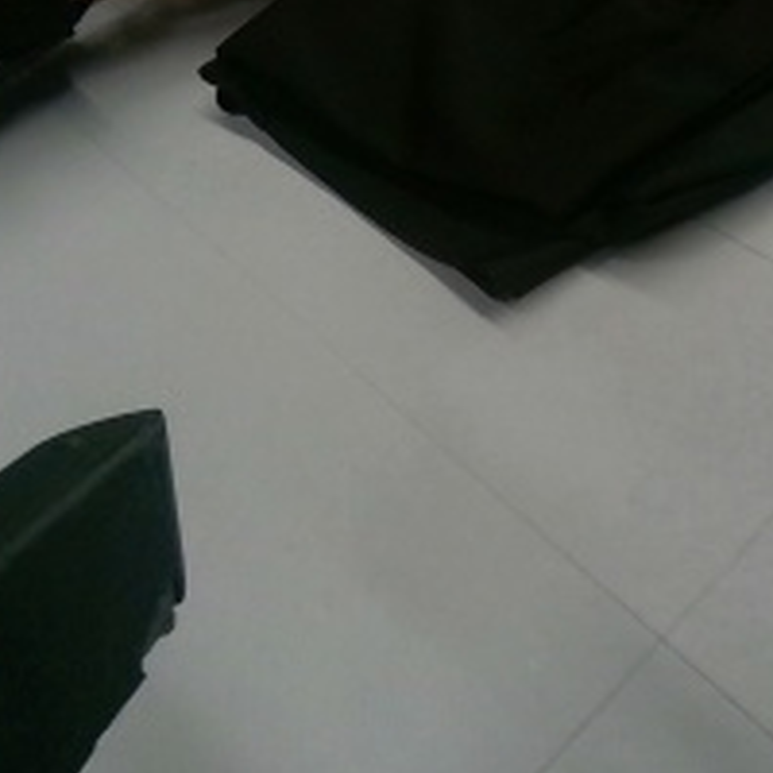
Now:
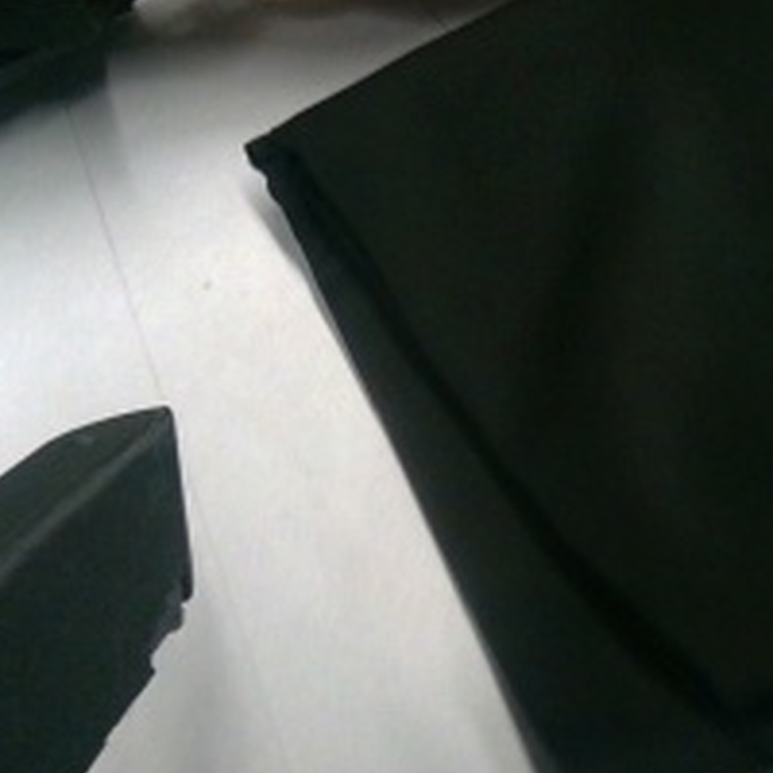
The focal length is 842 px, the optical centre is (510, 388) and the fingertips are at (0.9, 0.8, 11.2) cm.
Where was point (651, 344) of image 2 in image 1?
[470, 92]
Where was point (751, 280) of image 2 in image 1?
[517, 54]
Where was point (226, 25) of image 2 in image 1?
[145, 34]
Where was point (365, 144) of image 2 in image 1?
[275, 41]
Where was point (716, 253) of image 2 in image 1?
[494, 47]
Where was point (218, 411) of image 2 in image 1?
[226, 216]
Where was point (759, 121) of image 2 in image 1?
out of view
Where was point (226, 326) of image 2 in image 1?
[215, 178]
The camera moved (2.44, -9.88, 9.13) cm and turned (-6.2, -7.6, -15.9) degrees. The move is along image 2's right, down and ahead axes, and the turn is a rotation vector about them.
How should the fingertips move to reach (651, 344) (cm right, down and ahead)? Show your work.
In image 1: (470, 92)
Lens distortion: small
With the camera's turn undone = (470, 92) rotated by (6.2, 7.6, 15.9) degrees = (682, -1)
Disparity in y = -1 - 344 = -345 px
Pixels from centre = -1 - 388 = -389 px
Depth = (focal length · move down - pixels from centre · move ahead) / disparity = (842 · (-9.88) - (-389) · 9.13) / (-345) = (-8318.96 - (-3551.57)) / (-345) = -4767.39 / (-345) = 13.8 cm
Right of the camera = (x - centre x) · depth / focal length = (651 - 510) · 13.8 / 842 = 2.3 cm
Down from the camera = (y - centre y) · depth / focal length = (344 - 388) · 13.8 / 842 = -0.7 cm
From the fingertips = (right, down, depth) - fingertips = (2.3, -0.7, 13.8) - (0.9, 0.8, 11.2) = (1.4, -1.5, 2.6) cm
Would closing now pinch that exact spot? no
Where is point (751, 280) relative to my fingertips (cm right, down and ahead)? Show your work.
In image 1: (517, 54)
Lens distortion: small
With the camera's turn undone = (517, 54) rotated by (6.2, 7.6, 15.9) degrees = (743, -31)
Disparity in y = -31 - 280 = -311 px
Pixels from centre = -31 - 388 = -419 px
Depth = (focal length · move down - pixels from centre · move ahead) / disparity = (842 · (-9.88) - (-419) · 9.13) / (-311) = (-8318.96 - (-3825.47)) / (-311) = -4493.49 / (-311) = 14.4 cm
Right of the camera = (x - centre x) · depth / focal length = (751 - 510) · 14.4 / 842 = 4.1 cm
Down from the camera = (y - centre y) · depth / focal length = (280 - 388) · 14.4 / 842 = -1.8 cm
From the fingertips = (right, down, depth) - fingertips = (4.1, -1.8, 14.4) - (0.9, 0.8, 11.2) = (3.2, -2.6, 3.2) cm
Would closing now pinch that exact spot? no
